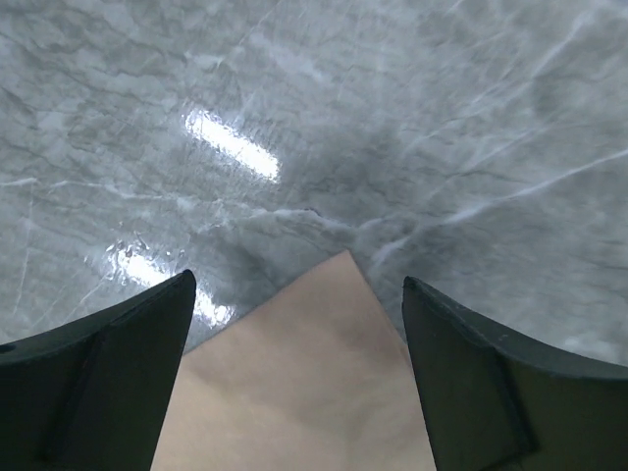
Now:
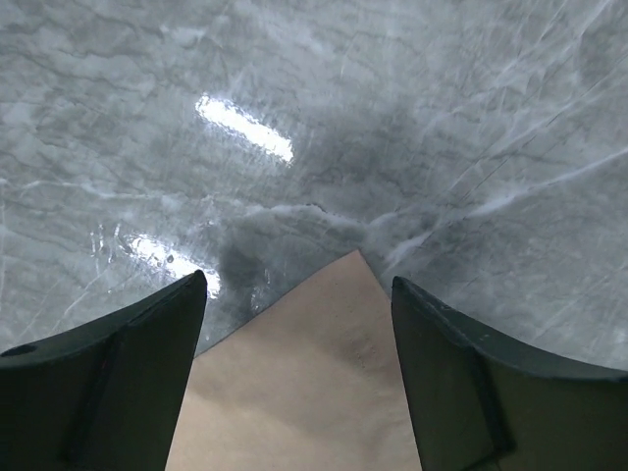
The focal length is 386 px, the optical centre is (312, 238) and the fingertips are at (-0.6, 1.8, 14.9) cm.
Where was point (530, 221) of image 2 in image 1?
[494, 229]
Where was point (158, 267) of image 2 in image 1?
[170, 262]
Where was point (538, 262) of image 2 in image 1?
[500, 264]
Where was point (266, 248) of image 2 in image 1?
[268, 247]
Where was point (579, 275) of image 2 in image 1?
[535, 276]
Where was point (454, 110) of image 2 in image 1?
[432, 133]
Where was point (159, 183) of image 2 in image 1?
[175, 187]
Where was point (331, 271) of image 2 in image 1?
[324, 268]
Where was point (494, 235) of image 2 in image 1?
[464, 240]
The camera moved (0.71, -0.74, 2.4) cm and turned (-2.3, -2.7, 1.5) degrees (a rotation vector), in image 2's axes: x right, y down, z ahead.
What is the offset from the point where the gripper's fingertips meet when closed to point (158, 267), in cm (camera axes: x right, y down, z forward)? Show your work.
Match in image 1: (170, 262)
Lens distortion: small
With the camera's turn undone = (170, 262) rotated by (2.3, 2.7, -1.5) degrees = (191, 250)
Shift in x = 191 - 158 = 33 px
Pixels from centre = 191 - 312 = -121 px
Depth = (focal length · move right - pixels from centre · move ahead) / shift = (386 · 0.71 - (-121) · 2.4) / 33 = (274.06 - (-290.4)) / 33 = 564.46 / 33 = 17.1 cm
Right of the camera = (x - centre x) · depth / focal length = (158 - 312) · 17.1 / 386 = -6.8 cm
Down from the camera = (y - centre y) · depth / focal length = (267 - 238) · 17.1 / 386 = 1.3 cm
Offset = (right, down, depth) - fingertips = (-6.8, 1.3, 17.1) - (-0.6, 1.8, 14.9) = (-6.2, -0.5, 2.2) cm
Between the fingers? no
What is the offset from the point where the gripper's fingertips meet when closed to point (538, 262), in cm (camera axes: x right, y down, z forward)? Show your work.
Match in image 1: (500, 264)
Lens distortion: small
With the camera's turn undone = (500, 264) rotated by (2.3, 2.7, -1.5) degrees = (523, 244)
Shift in y = 244 - 262 = -18 px
Pixels from centre = 244 - 238 = 6 px
Depth = (focal length · move down - pixels from centre · move ahead) / shift = (386 · (-0.74) - 6 · 2.4) / (-18) = (-285.64 - 14.4) / (-18) = -300.04 / (-18) = 16.7 cm
Right of the camera = (x - centre x) · depth / focal length = (538 - 312) · 16.7 / 386 = 9.8 cm
Down from the camera = (y - centre y) · depth / focal length = (262 - 238) · 16.7 / 386 = 1.0 cm
Offset = (right, down, depth) - fingertips = (9.8, 1.0, 16.7) - (-0.6, 1.8, 14.9) = (10.4, -0.8, 1.8) cm
Between the fingers? no
